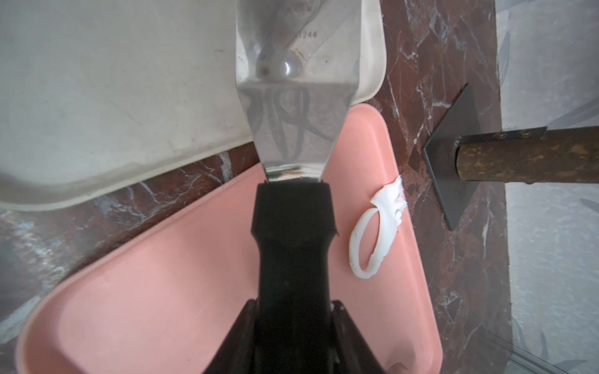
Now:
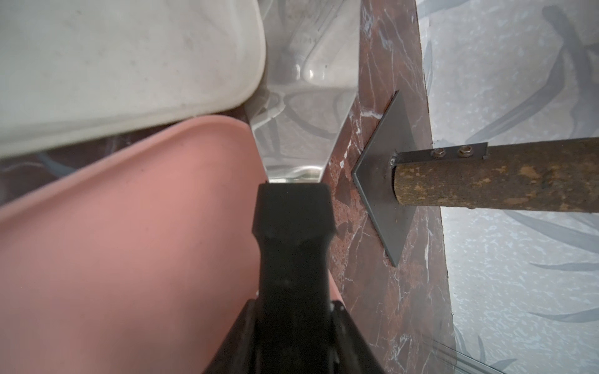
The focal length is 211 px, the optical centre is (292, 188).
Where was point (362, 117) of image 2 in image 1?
[433, 107]
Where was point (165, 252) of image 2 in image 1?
[328, 174]
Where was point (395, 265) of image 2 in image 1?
[451, 229]
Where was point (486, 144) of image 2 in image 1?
[545, 128]
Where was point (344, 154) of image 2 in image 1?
[417, 134]
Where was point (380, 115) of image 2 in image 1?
[449, 105]
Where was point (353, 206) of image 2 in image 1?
[420, 173]
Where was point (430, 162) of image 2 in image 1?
[491, 143]
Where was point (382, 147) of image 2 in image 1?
[449, 131]
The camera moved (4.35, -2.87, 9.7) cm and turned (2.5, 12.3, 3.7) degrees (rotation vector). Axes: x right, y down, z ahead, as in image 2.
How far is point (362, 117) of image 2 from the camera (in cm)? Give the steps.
In image 1: (433, 107)
Lens distortion: small
Corrected for the turn = (433, 107) rotated by (-2.5, -12.3, -3.7) degrees = (369, 119)
Parallax in x = 369 - 362 = 7 px, too small to triangulate
Depth ~ 19.8 cm
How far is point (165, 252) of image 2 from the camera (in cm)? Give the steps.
In image 1: (328, 174)
Lens distortion: small
Corrected for the turn = (328, 174) rotated by (-2.5, -12.3, -3.7) degrees = (282, 183)
Parallax in x = 282 - 165 = 117 px
Pixels from centre = 282 - 292 = -10 px
Depth = (focal length * move right - pixels from centre * move ahead) / parallax = (211 * 4.35 - (-10) * 9.7) / 117 = (917.85 - (-97)) / 117 = 1014.85 / 117 = 8.7 cm
